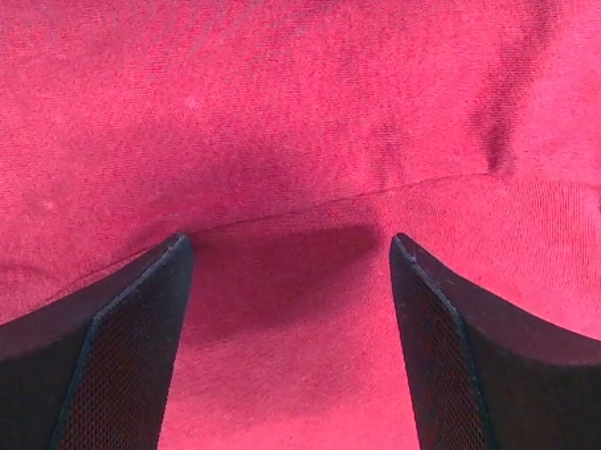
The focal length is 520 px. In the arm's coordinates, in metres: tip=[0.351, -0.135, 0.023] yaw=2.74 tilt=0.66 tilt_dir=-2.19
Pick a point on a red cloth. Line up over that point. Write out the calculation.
Red cloth: pixel (507, 99)
Where the gripper would land: (282, 233)
Gap right in the picture ≈ 0.070 m
Gap up in the picture ≈ 0.040 m
Picture right, in the arm's axes = (cos(yaw), sin(yaw)) = (cos(2.74), sin(2.74)) = (-0.920, 0.391)
Picture up, in the arm's axes = (-sin(yaw), cos(yaw)) = (-0.391, -0.920)
Move = gap right × picture right + gap up × picture up = 0.070 × (-0.920, 0.391) + 0.040 × (-0.391, -0.920) = (-0.080, -0.009) m
Target = tip + move = (0.351, -0.135) + (-0.080, -0.009) = (0.271, -0.144) m
Length of the move = √((-0.080)² + (-0.009)²) = 0.081 m
Already lined up (within 0.02 m)? 0.081 ≥ 0.02, so no
